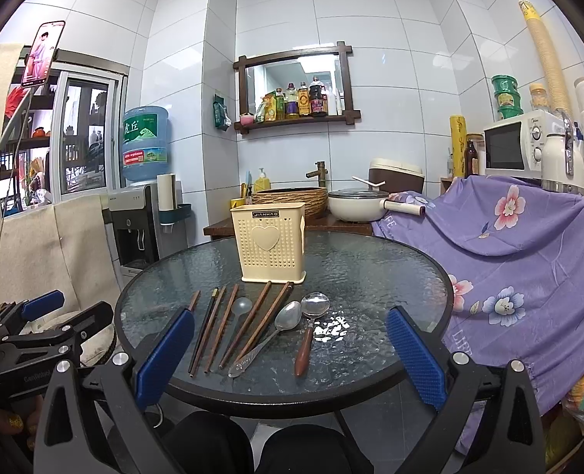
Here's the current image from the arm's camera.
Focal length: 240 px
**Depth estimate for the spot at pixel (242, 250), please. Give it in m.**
0.481

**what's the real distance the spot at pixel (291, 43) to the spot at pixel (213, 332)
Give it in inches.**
65.9

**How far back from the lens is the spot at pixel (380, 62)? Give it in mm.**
1106

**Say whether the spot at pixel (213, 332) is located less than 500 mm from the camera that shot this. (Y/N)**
Y

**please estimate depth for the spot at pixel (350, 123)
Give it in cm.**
123.7

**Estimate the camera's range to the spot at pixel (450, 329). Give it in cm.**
55.1

